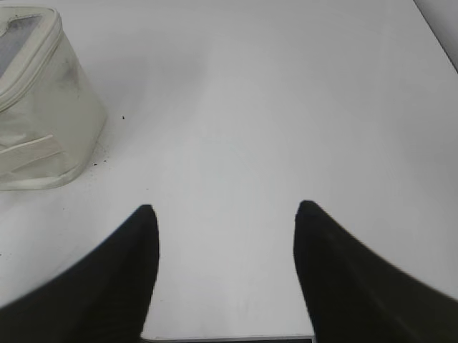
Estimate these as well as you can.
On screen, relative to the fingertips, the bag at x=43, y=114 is higher.
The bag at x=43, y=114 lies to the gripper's left.
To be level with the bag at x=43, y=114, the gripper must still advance 20.9 cm.
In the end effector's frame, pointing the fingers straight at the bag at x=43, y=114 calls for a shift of 16.0 cm left and 2.2 cm down.
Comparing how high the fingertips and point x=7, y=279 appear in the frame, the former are higher.
